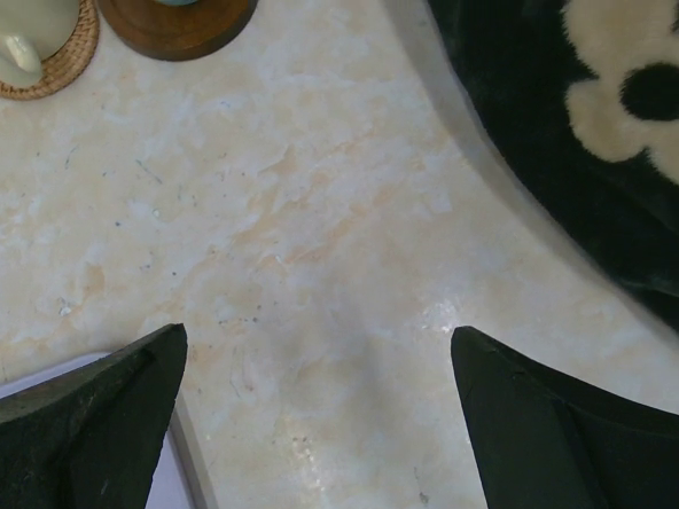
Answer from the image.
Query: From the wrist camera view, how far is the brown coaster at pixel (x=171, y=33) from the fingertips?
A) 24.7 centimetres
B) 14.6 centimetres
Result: A) 24.7 centimetres
